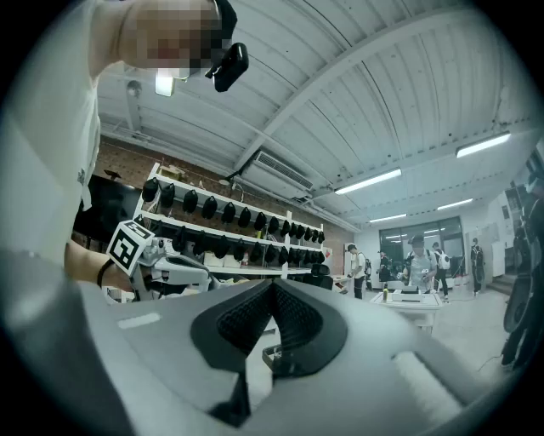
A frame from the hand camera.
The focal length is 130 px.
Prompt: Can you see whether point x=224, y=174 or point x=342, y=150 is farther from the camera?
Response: point x=224, y=174

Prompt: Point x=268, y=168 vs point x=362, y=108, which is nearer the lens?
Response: point x=362, y=108

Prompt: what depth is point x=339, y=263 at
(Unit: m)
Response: 3.99 meters

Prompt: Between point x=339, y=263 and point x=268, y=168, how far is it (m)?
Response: 3.89 meters

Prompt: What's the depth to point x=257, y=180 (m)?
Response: 2.33 meters

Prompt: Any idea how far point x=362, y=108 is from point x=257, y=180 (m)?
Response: 1.95 meters

